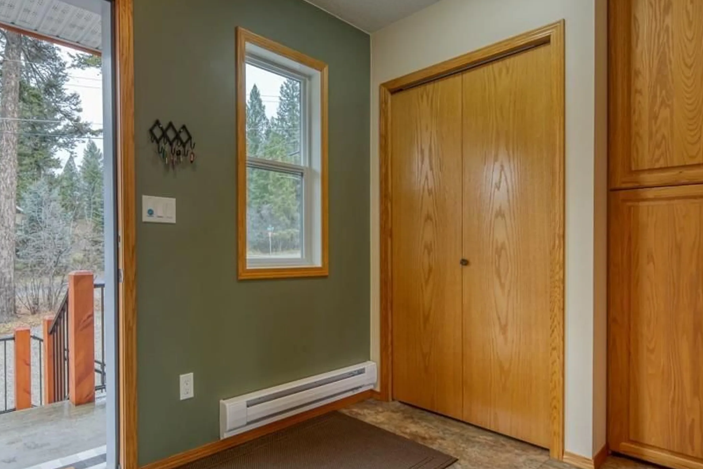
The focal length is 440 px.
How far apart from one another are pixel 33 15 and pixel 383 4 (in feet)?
7.07

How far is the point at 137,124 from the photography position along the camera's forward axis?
1.73 metres

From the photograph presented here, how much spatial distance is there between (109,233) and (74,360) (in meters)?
1.98

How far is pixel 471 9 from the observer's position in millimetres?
2614

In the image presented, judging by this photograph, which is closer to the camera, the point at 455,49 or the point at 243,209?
the point at 243,209

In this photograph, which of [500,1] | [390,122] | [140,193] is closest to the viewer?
[140,193]

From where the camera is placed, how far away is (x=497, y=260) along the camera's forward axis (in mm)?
2555

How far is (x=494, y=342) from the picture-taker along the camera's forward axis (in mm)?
2573

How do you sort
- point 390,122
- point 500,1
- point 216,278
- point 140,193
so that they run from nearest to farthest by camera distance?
point 140,193
point 216,278
point 500,1
point 390,122

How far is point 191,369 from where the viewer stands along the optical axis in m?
1.93

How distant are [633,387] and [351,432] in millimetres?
1331

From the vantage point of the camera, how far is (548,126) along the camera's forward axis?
240 cm

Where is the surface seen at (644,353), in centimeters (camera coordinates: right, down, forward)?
(127, 55, 233)

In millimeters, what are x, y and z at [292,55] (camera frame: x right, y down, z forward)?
(-383, -1022, 2500)

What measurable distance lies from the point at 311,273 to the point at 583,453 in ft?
5.00

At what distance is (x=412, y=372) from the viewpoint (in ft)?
9.45

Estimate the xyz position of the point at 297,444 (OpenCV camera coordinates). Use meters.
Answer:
(-0.31, 1.07, 2.18)

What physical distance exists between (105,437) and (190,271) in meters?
1.43

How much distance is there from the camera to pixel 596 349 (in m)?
2.27

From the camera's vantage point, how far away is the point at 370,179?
3.02m

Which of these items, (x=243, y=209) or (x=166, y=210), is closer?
(x=166, y=210)

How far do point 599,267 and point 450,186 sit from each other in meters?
0.82

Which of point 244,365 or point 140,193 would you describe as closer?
point 140,193
